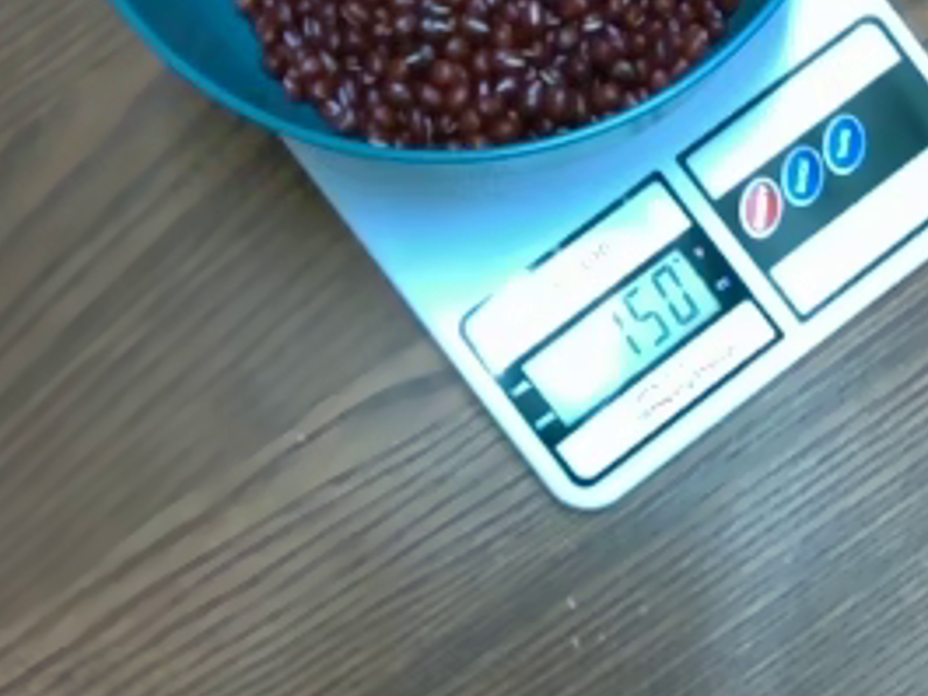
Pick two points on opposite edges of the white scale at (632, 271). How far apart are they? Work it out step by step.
Real size ≈ 15.1 cm
Opposite edges: (436, 336), (884, 1)
Size in the image = √((884 − 436)² + (336 − 1)²) = 559 px
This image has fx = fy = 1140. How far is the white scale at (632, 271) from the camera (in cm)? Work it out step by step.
Distance from the camera = focal length × real size / size in the image = 1140 × 15.1 / 559 = 30.8 cm
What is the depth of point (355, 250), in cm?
32.2
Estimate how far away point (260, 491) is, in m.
0.314
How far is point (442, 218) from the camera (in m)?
0.299
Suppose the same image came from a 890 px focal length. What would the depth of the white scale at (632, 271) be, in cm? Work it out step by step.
Distance from the camera = focal length × real size / size in the image = 890 × 15.1 / 559 = 24.0 cm
